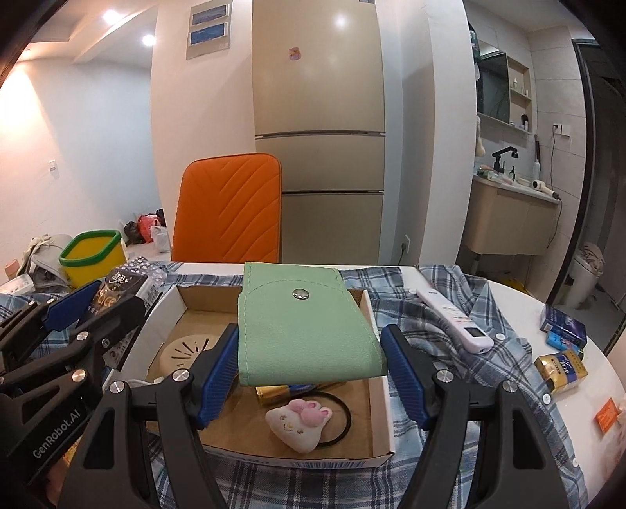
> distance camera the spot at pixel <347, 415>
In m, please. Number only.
0.172
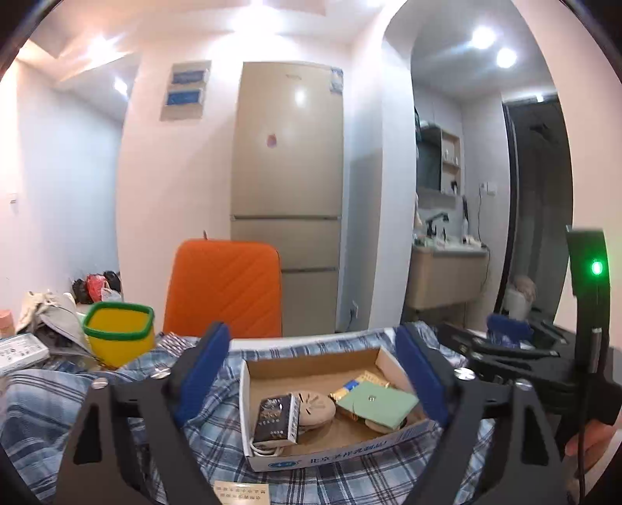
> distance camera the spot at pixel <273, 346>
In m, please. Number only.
0.462
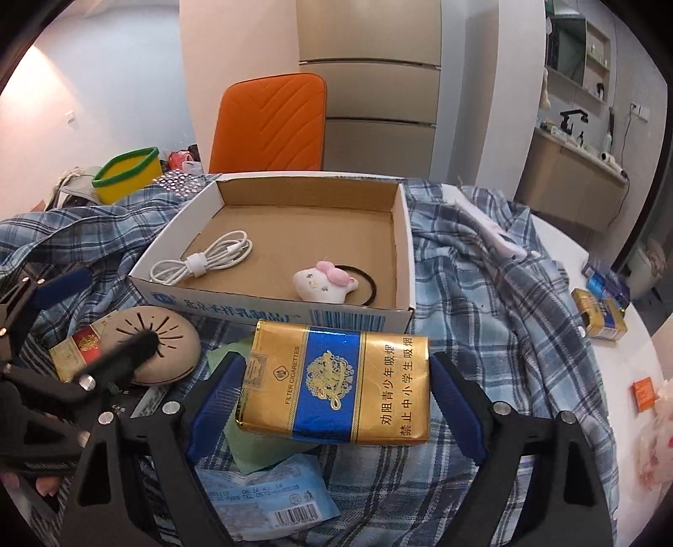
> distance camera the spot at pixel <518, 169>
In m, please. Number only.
0.896
